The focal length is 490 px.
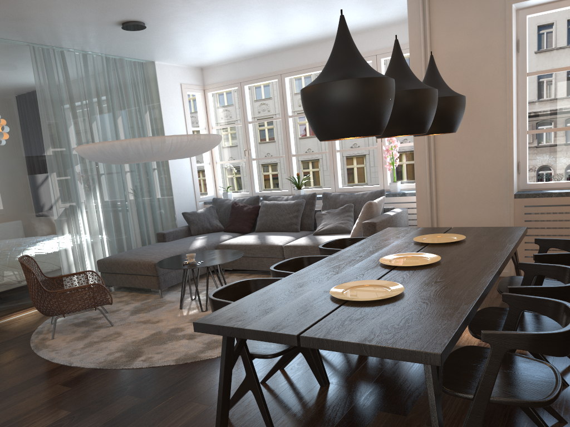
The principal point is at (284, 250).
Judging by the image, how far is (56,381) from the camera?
3369mm

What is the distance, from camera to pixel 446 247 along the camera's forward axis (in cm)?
321

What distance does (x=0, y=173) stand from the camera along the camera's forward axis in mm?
4926

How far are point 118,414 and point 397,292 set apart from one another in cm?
174

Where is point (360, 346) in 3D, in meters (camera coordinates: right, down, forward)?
(0.27, 0.34, 1.76)

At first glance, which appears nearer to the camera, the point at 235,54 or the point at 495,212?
the point at 495,212

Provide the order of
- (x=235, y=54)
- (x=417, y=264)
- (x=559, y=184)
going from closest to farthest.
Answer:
(x=417, y=264) < (x=559, y=184) < (x=235, y=54)

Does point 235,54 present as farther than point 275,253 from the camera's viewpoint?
Yes

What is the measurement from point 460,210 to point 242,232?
2770 millimetres

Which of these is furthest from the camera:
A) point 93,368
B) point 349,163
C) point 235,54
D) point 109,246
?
point 349,163

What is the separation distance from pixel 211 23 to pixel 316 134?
3573 mm

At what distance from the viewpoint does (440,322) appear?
6.19ft

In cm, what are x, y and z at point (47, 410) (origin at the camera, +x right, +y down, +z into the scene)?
(-143, 96, 296)

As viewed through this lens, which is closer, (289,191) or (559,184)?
(559,184)

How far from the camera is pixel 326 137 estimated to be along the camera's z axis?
211 centimetres

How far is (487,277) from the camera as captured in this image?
2433mm

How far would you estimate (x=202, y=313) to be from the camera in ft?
15.0

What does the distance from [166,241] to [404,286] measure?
4.50m

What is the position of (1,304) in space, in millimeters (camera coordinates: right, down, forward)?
(-2858, 544, 4960)

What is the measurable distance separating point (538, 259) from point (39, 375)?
3.39 meters

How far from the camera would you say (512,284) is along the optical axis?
319cm

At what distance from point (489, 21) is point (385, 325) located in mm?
3779

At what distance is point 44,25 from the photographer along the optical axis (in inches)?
183
